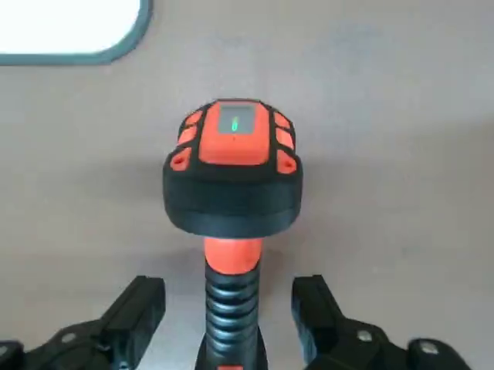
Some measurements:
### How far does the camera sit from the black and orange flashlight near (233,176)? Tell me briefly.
The black and orange flashlight near (233,176) lies at roughly 12.5 cm from the camera.

